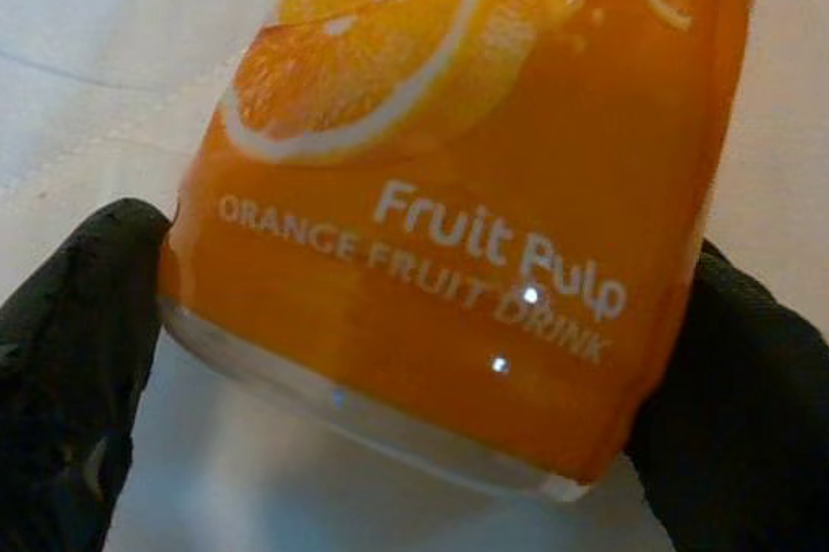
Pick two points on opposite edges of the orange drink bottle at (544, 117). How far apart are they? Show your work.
Physical size ≈ 5.5 cm
Edge pixels: (252, 42), (716, 162)
Size in pixels = √((716 − 252)² + (162 − 42)²) = 479 px
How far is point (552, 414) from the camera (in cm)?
6.5
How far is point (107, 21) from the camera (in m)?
0.123
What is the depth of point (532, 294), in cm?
6.3
